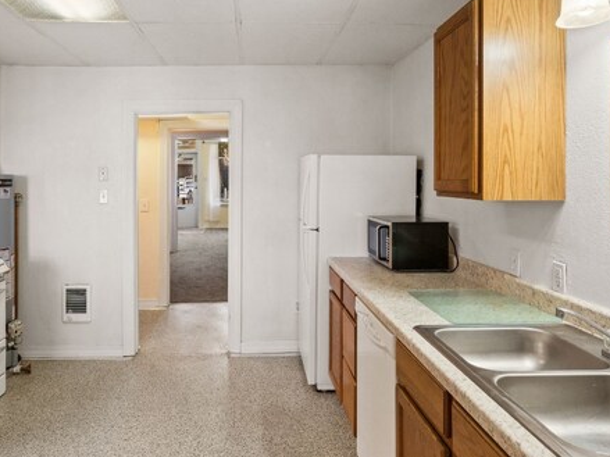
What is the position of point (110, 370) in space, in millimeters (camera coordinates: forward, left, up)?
(3650, 1491, -1085)

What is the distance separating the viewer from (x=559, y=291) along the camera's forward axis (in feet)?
6.62

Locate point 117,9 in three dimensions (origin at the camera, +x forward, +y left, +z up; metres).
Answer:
(2.81, 1.10, 1.29)

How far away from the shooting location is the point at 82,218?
12.7ft

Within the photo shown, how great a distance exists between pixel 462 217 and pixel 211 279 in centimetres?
496

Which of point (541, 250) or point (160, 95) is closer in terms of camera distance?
point (541, 250)

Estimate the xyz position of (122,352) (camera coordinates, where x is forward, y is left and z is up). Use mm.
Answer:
(3928, 1498, -1016)

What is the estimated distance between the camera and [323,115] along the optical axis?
4030 millimetres

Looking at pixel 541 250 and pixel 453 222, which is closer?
pixel 541 250

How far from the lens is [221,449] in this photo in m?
2.58

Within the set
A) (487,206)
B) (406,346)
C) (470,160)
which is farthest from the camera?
(487,206)

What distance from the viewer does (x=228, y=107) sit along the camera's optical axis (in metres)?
3.93

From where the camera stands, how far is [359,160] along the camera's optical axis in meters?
3.28

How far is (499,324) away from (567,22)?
101 cm

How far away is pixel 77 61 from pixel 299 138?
183 cm

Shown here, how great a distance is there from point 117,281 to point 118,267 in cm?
12

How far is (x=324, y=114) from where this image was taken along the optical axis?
4.03m

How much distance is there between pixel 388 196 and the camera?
3.35m

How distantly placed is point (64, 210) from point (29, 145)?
0.59 meters

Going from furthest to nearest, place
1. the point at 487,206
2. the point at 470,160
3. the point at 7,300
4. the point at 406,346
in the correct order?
1. the point at 7,300
2. the point at 487,206
3. the point at 470,160
4. the point at 406,346

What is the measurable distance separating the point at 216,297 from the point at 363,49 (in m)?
3.73

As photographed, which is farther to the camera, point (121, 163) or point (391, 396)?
point (121, 163)

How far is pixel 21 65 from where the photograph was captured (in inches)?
147
